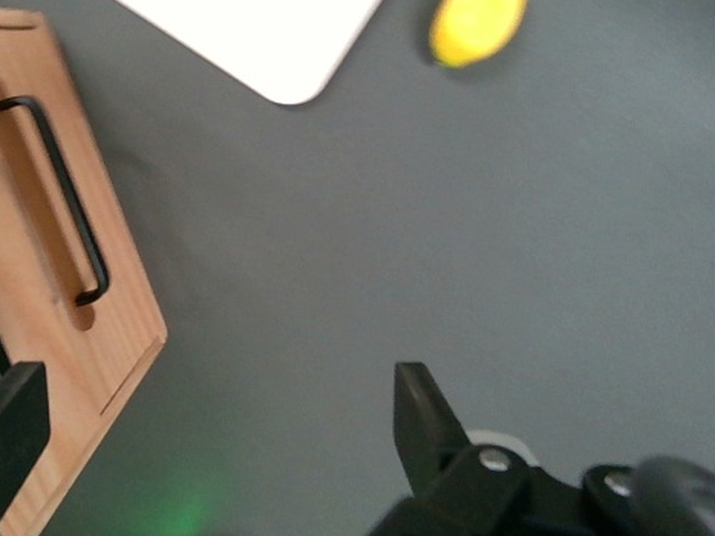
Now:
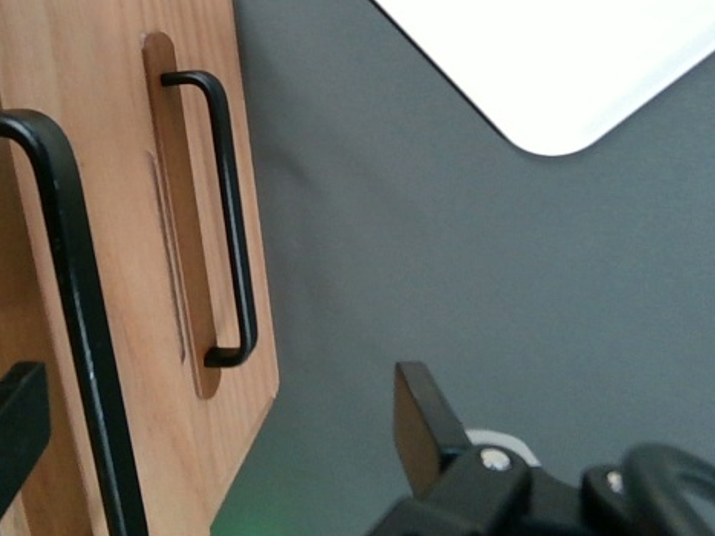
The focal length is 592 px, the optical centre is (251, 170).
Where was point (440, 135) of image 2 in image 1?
[227, 108]
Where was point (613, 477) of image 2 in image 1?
on the gripper
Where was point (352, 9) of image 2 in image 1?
[144, 32]
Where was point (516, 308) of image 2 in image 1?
[315, 222]
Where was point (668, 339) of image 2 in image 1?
[417, 215]
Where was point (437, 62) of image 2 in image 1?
[210, 56]
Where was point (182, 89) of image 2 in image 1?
[14, 111]
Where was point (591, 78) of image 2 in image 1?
[313, 45]
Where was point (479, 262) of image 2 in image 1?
[281, 195]
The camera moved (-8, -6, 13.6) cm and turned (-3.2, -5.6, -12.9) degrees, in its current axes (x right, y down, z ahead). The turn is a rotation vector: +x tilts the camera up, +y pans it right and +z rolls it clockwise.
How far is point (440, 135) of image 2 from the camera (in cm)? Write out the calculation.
Match in image 1: (227, 108)
Lens distortion: small
With the camera's turn undone = (227, 108) rotated by (3.2, 5.6, 12.9) degrees = (303, 77)
Disparity in x = 303 - 440 = -137 px
Pixels from centre = 303 - 251 = 52 px
Depth = (focal length * move right - pixels from centre * move ahead) / disparity = (592 * (-8) - 52 * 13.6) / (-137) = (-4736 - 707.2) / (-137) = -5443.2 / (-137) = 39.7 cm
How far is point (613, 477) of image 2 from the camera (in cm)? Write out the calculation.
Match in image 1: it moves with the camera, so can't triangulate
Depth: about 9.1 cm
